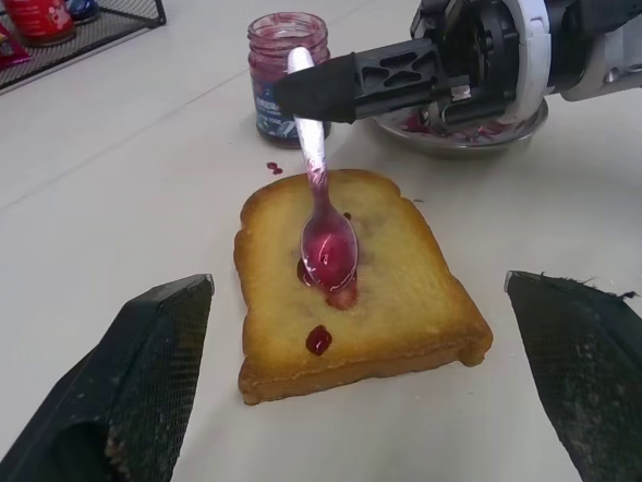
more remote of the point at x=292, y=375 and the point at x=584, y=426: The point at x=292, y=375
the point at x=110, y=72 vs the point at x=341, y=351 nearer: The point at x=341, y=351
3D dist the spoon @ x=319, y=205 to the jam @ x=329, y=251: 0.022 metres
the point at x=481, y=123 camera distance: 0.210 metres
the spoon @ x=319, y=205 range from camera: 0.202 metres
